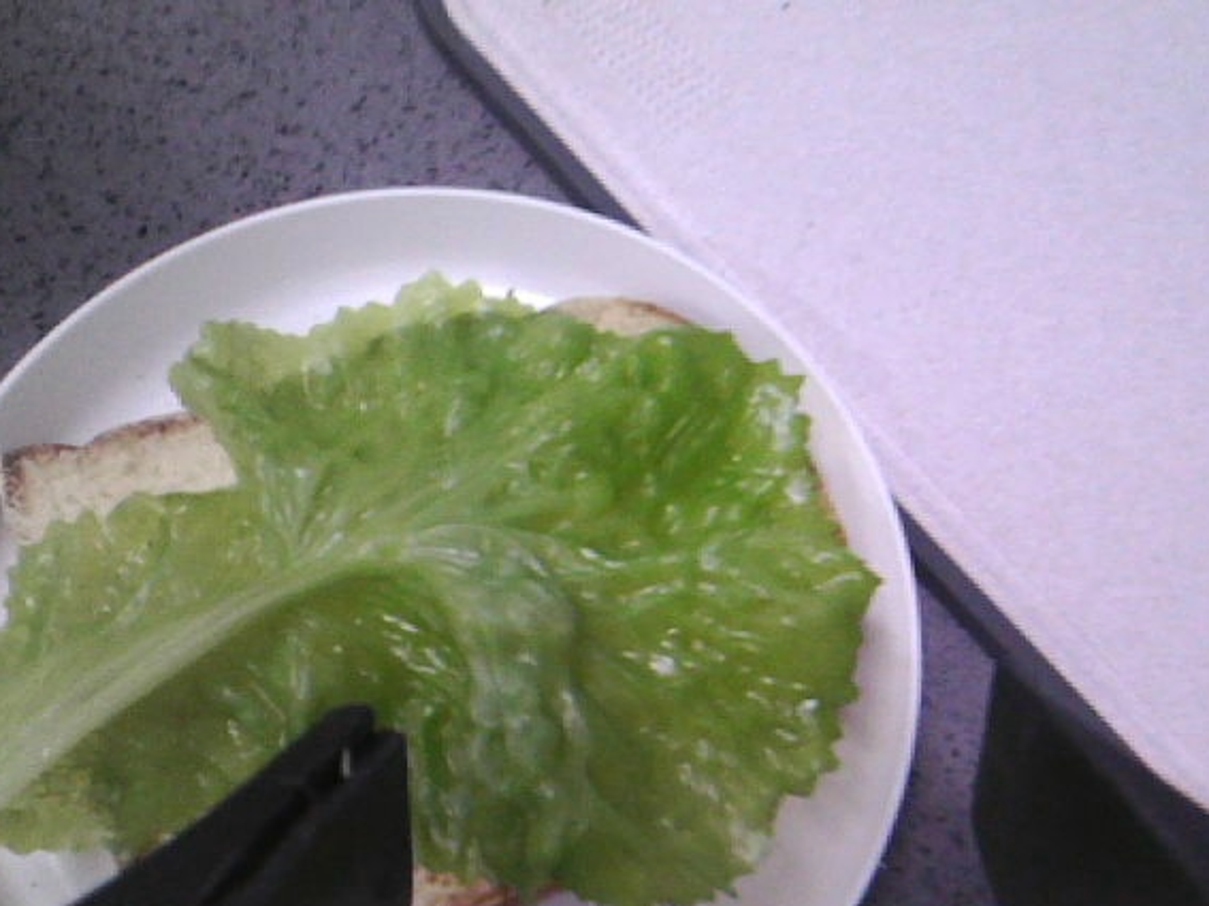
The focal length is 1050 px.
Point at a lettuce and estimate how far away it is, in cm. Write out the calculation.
Position in the image: (525, 531)
Opposite edges: (41, 542), (859, 631)
Apparent size = sqrt((859 - 41)^2 + (631 - 542)^2) = 823 px
Actual size: about 14.0 cm
Depth = focal length * actual size / apparent size = 1050 * 14.0 / 823 = 17.9 cm
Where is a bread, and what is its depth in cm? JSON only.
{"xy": [45, 484], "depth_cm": 19.3}
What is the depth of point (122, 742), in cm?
16.8
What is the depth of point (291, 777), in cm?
9.5
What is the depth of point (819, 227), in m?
0.26
